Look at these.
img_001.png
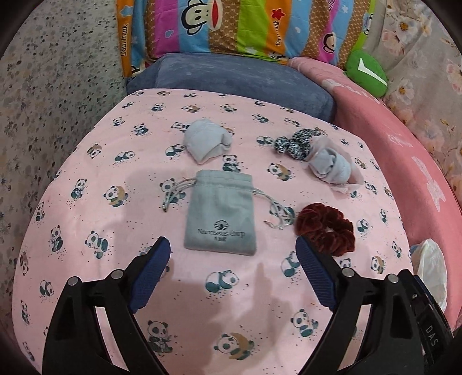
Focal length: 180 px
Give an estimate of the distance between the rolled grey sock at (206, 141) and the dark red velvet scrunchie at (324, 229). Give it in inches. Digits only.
7.2
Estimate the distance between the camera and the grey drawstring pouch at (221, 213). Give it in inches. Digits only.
7.5
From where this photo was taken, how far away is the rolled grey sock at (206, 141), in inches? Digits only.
8.8
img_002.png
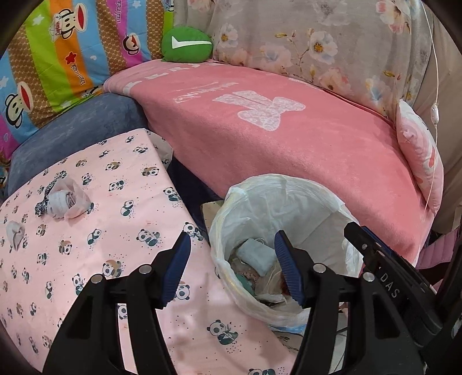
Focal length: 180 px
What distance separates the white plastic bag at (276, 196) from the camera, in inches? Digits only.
13.6
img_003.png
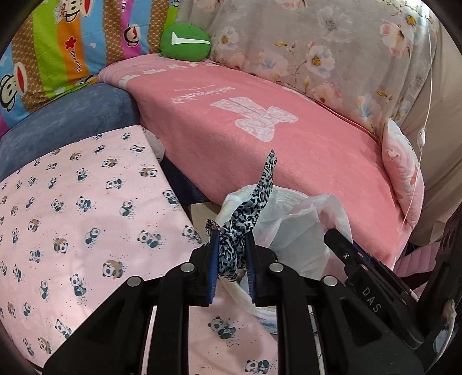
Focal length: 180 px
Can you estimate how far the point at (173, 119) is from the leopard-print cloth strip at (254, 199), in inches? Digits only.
18.2
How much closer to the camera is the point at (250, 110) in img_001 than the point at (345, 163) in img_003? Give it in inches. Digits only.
3.9
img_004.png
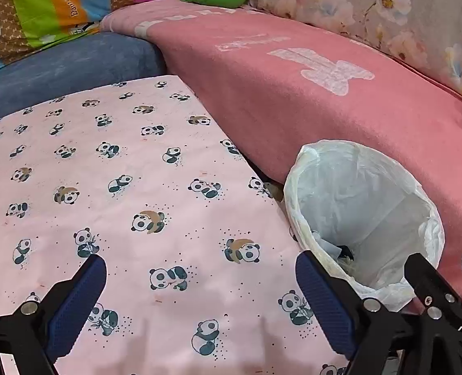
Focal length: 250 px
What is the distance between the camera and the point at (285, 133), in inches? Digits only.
19.8
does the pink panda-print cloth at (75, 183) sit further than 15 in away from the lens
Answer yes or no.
no
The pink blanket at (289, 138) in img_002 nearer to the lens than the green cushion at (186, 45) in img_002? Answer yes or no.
yes
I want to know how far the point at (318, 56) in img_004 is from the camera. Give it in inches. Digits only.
22.7
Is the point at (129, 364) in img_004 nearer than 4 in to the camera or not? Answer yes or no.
no
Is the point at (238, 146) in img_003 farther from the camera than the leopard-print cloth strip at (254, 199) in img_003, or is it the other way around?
point at (238, 146) in img_003
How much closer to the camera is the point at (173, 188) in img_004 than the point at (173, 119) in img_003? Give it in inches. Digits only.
7.9
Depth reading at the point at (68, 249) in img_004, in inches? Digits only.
8.5
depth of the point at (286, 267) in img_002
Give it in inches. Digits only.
3.6
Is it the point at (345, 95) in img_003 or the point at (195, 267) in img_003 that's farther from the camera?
point at (345, 95) in img_003
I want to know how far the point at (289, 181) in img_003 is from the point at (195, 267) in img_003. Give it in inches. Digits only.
13.3
